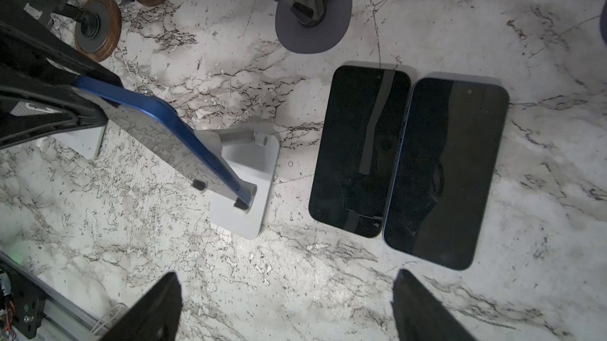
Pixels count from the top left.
Length of the black phone seen at (454, 124)?
Options: 145mm | 41mm | 274mm | 77mm
145mm
Where along the depth axis is the white stand seen at (250, 158), counting from the camera?
Options: 968mm | 156mm | 286mm | 526mm
286mm
please estimate depth for the black phone seen at (454, 124)
Options: 220mm | 51mm | 106mm | 25mm
220mm
